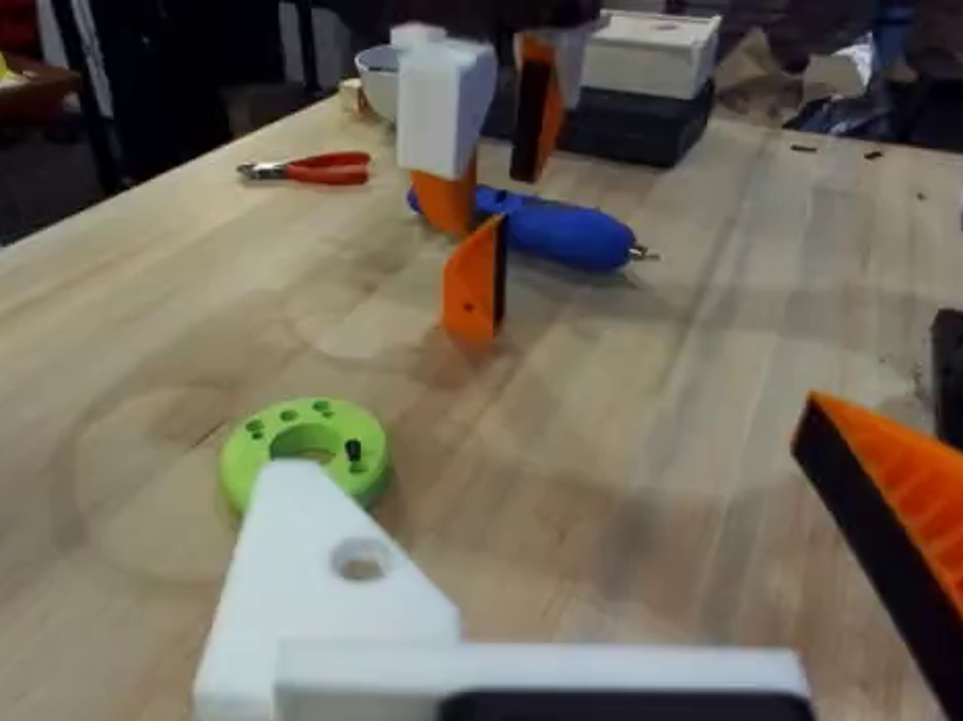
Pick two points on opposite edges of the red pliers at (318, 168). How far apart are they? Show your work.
Real size ≈ 12.8 cm
Edges: (240, 168), (366, 168)
Apparent size = 366 − 240 = 126 px
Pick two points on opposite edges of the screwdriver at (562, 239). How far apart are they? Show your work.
Real size ≈ 4.5 cm
Edges: (558, 261), (569, 205)
Apparent size = √((569 − 558)² + (261 − 205)²) = 57 px
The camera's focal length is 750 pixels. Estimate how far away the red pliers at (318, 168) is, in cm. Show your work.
Depth = focal length × real size / apparent size = 750 × 12.8 / 126 = 76.2 cm
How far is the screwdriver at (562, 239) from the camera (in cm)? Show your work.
Depth = focal length × real size / apparent size = 750 × 4.5 / 57 = 59.2 cm
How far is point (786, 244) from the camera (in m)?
0.636
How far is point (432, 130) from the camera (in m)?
0.357
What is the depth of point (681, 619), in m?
0.338
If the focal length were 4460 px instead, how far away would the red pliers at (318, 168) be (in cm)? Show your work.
Depth = focal length × real size / apparent size = 4460 × 12.8 / 126 = 453.1 cm
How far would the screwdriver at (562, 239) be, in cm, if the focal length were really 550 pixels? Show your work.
Depth = focal length × real size / apparent size = 550 × 4.5 / 57 = 43.4 cm
